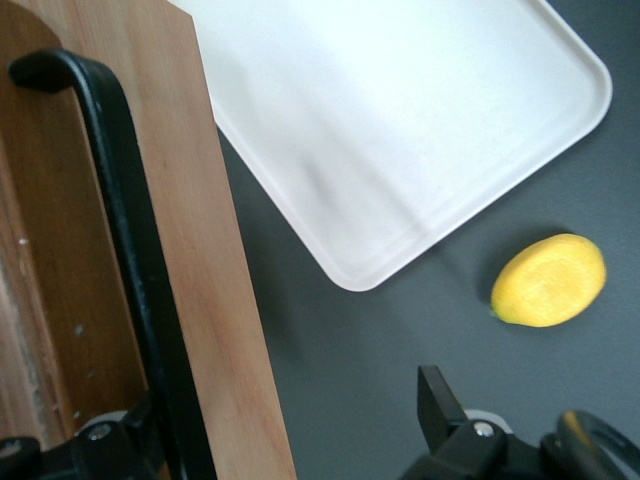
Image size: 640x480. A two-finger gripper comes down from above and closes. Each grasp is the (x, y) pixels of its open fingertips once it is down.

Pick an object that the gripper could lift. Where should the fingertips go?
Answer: [[509, 237], [586, 312]]

